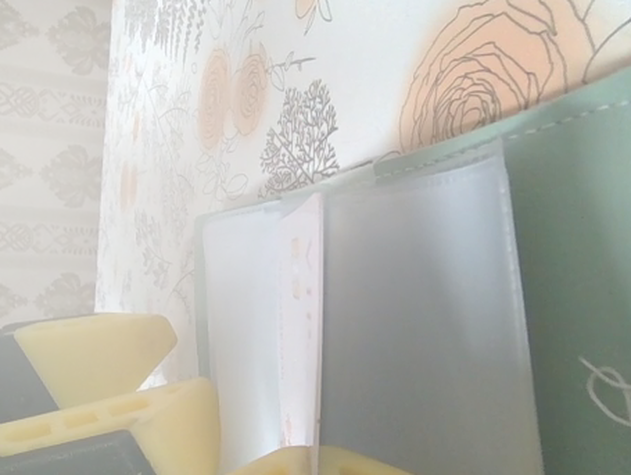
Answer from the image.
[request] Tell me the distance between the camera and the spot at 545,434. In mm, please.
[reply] About 71 mm
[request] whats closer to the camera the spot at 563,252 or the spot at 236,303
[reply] The spot at 563,252
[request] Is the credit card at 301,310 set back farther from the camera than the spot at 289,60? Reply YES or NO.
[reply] NO
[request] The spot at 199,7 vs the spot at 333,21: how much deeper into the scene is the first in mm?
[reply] About 108 mm
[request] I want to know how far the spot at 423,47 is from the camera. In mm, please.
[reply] About 101 mm
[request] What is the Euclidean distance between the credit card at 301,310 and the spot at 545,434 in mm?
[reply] About 60 mm
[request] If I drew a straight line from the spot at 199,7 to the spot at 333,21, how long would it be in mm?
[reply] About 131 mm
